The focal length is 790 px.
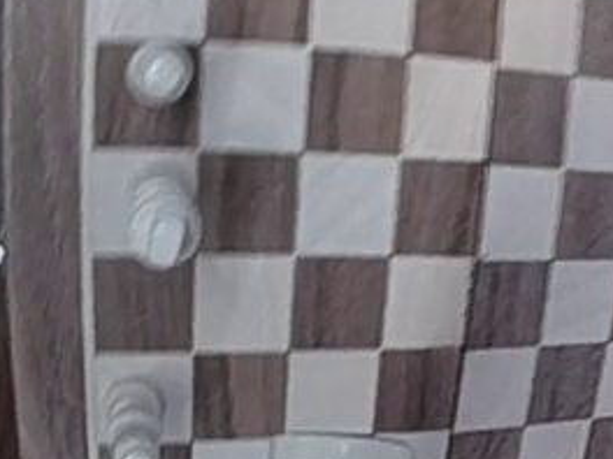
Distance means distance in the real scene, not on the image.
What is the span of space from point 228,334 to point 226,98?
0.070 metres

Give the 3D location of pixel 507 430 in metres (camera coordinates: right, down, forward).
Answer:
(0.071, 0.070, 0.265)

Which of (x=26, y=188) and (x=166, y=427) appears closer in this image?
(x=26, y=188)

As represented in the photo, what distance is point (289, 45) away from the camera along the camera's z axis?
21.9 cm

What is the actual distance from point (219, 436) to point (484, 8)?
15.6 centimetres

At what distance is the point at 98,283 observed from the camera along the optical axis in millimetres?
222

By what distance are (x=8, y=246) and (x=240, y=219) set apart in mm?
68

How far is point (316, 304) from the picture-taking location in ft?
0.784

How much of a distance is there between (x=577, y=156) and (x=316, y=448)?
188 mm

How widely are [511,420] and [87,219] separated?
0.159 m

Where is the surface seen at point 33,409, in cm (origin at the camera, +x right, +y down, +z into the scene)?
(-8.3, 5.4, 22.6)

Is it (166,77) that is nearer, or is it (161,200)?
(161,200)

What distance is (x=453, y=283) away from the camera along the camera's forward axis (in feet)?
0.810

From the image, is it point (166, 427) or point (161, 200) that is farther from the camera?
point (166, 427)

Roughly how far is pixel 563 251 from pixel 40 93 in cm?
17.1

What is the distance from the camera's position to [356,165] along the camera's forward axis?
0.231 meters

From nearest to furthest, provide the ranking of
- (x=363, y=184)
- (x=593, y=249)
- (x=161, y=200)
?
1. (x=161, y=200)
2. (x=363, y=184)
3. (x=593, y=249)

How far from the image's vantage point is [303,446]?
0.088 metres

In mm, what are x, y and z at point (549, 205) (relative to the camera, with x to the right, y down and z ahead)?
(79, -9, 248)

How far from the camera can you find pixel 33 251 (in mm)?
216

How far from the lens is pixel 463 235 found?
0.244 meters

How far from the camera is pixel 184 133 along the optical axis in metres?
0.218

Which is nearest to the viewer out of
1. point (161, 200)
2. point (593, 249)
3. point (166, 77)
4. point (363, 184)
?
point (161, 200)
